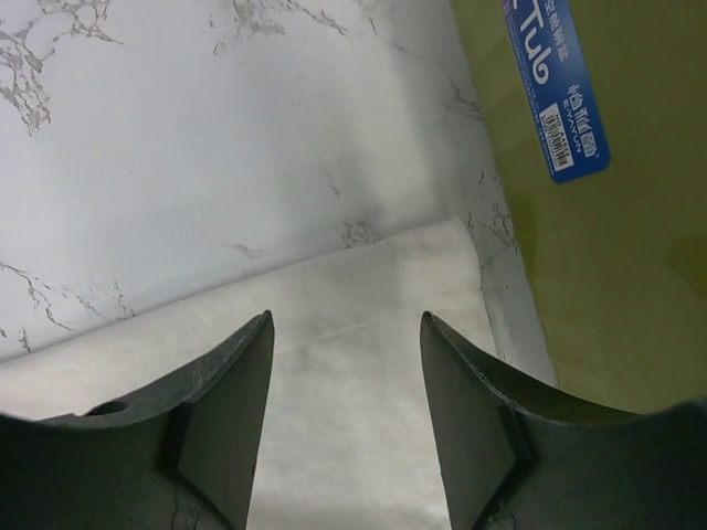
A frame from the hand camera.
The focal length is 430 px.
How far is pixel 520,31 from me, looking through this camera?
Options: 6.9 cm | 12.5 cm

12.5 cm

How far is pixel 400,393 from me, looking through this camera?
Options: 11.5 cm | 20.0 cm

20.0 cm

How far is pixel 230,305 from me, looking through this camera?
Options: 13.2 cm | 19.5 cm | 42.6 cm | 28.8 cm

19.5 cm

